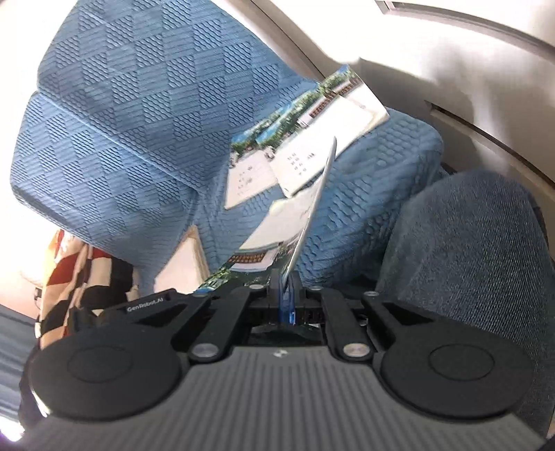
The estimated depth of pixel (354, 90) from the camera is 0.379 meters.
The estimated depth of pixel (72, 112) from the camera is 0.372 meters.
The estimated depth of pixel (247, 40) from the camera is 0.427 meters.
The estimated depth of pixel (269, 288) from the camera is 0.107 meters.
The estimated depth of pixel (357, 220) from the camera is 0.291 meters.
